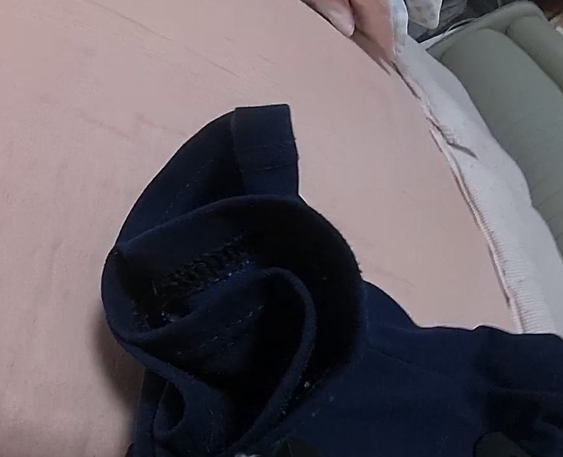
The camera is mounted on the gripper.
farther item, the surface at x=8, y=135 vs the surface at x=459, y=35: The surface at x=459, y=35.
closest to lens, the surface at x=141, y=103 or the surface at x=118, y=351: The surface at x=118, y=351.
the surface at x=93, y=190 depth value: 13.1 centimetres.
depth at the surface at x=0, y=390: 7.4 centimetres.
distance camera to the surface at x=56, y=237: 11.1 centimetres.
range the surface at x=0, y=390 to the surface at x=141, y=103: 14.6 centimetres.
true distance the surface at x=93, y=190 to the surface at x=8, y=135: 4.2 centimetres.
